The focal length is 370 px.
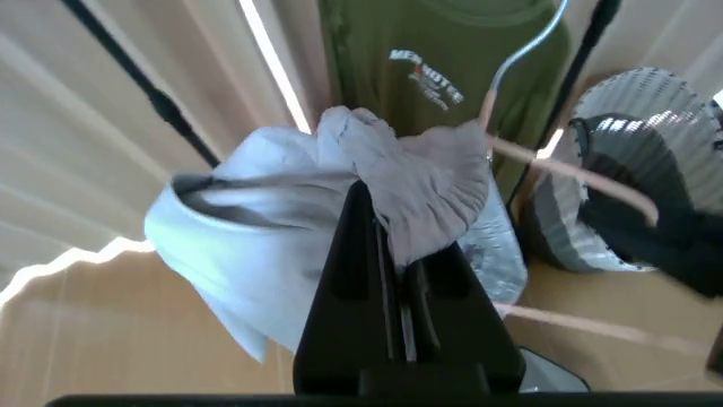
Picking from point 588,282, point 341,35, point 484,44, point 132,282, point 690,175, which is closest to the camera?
point 484,44

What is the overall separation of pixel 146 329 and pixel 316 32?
4.015 ft

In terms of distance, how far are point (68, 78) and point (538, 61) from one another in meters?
0.801

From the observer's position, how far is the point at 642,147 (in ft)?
3.424

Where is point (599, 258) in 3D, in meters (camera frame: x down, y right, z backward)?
(0.131, 0.559, -0.836)

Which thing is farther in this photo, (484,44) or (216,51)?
(216,51)

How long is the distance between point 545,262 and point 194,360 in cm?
121.6

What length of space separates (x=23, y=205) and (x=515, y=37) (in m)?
1.332

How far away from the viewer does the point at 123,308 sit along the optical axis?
54.82 inches

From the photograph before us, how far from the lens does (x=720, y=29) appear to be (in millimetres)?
941

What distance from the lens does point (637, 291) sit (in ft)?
3.607

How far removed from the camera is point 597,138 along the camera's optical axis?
1100 millimetres

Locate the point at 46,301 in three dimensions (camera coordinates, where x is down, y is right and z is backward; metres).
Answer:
(0.398, -1.223, -1.456)

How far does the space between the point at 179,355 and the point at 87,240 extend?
54.1 cm

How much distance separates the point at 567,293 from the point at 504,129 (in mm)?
817

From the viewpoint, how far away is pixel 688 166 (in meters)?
0.895

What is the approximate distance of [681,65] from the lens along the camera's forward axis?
1042 millimetres

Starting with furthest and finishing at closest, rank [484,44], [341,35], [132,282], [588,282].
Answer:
[132,282] → [588,282] → [341,35] → [484,44]

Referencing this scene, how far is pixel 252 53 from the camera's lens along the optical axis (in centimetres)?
74.0

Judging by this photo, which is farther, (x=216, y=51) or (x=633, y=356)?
(x=633, y=356)

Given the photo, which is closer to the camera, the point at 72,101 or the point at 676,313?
the point at 72,101

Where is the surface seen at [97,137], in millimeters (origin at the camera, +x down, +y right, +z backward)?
(-156, -630, -899)

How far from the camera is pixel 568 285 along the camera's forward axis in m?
1.131
